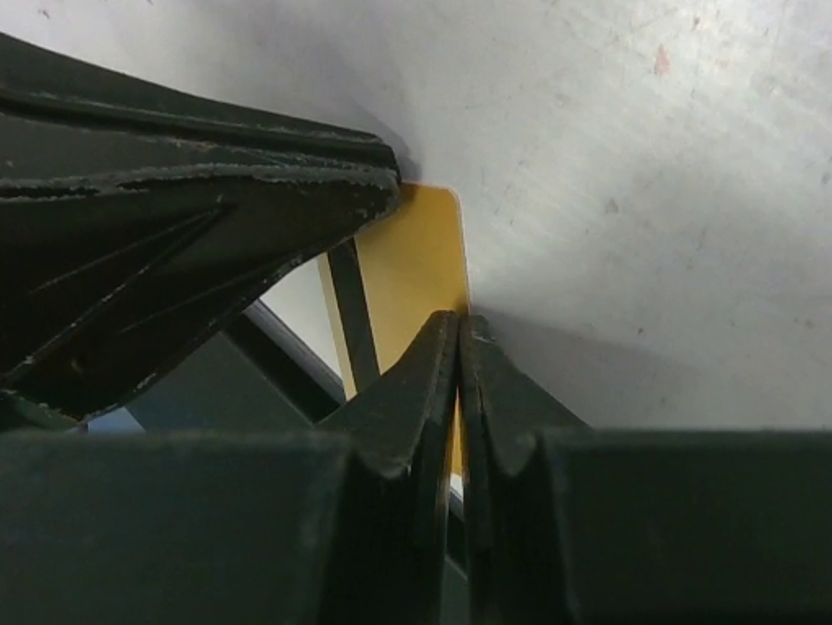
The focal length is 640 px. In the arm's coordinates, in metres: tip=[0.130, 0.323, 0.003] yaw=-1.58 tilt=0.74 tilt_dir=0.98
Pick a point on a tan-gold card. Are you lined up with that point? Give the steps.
Tan-gold card: at (418, 263)
Spot straight below the gripper: (466, 321)
Offset right in the picture: about -0.014 m
Offset up in the picture: about 0.011 m
Picture right, in the arm's axes = (cos(yaw), sin(yaw)) = (cos(-1.58), sin(-1.58)) = (-0.009, -1.000)
Picture up, in the arm's axes = (-sin(yaw), cos(yaw)) = (1.000, -0.009)
Move = offset right * picture right + offset up * picture up = -0.014 * (-0.009, -1.000) + 0.011 * (1.000, -0.009) = (0.011, 0.014) m
New position = tip + move = (0.130, 0.323) + (0.011, 0.014) = (0.141, 0.337) m
Distance to move = sqrt(0.011^2 + 0.014^2) = 0.018 m
Lined up (within 0.02 m)? 0.018 < 0.02, so yes
